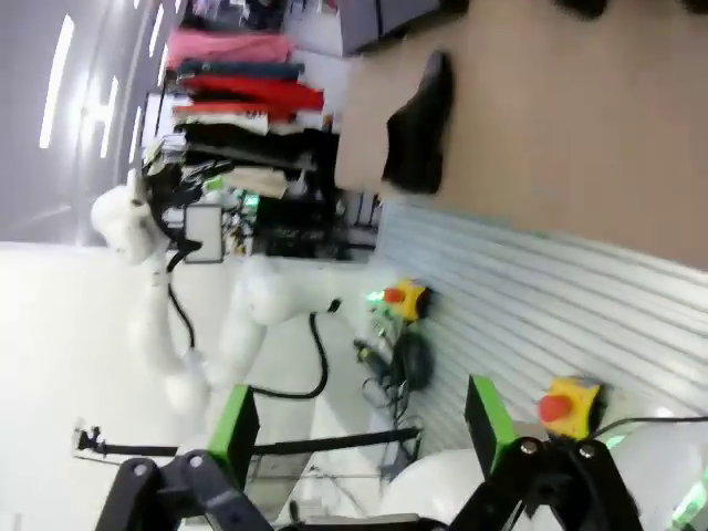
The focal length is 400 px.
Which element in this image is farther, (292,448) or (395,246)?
(395,246)

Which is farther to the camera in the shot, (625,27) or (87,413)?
(87,413)

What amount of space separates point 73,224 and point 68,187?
14.68 inches

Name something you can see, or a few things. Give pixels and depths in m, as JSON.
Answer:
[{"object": "lone shoe", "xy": [419, 124], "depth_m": 0.638}]

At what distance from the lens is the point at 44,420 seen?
103.4 centimetres

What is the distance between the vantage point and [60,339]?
1034 millimetres

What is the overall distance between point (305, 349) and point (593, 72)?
1.179 metres

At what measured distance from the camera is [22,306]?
964 millimetres

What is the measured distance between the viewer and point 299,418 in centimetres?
141.5

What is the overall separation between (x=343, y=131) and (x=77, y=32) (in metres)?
3.744

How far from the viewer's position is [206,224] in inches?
46.97

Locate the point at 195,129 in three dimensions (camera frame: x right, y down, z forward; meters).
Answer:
(-0.811, -0.731, 1.855)

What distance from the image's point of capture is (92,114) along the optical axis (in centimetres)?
323.5

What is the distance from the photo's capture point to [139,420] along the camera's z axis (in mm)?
1176

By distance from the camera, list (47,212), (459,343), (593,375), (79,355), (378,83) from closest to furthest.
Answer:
(593,375)
(459,343)
(378,83)
(79,355)
(47,212)

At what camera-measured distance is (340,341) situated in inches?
53.60

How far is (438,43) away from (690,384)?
0.724 meters

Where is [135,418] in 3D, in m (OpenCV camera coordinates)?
(-0.746, 0.496, 1.171)
